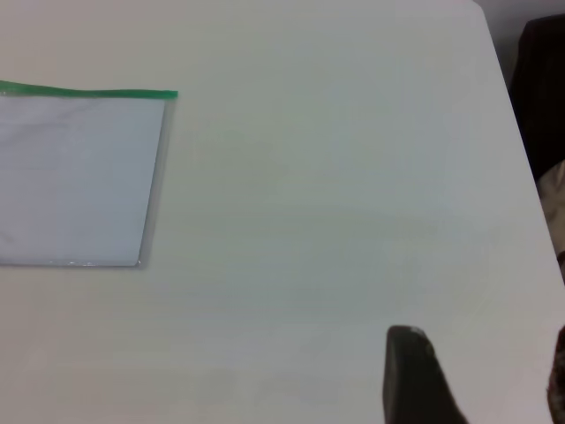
Please report the distance between the lens and the bag at x=80, y=177. Tell me briefly.

Approximately 0.577 meters.

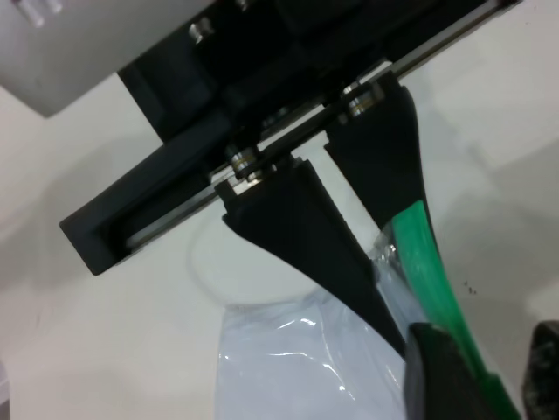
Please report the distance between the lens and point x=119, y=309. Tell me briefly.

Approximately 0.355 meters.

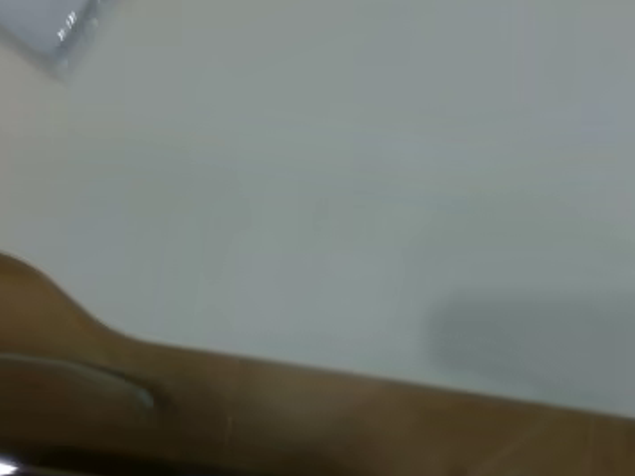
Please report the distance between the lens and point x=181, y=84. Tell me briefly.

Approximately 0.419 meters.

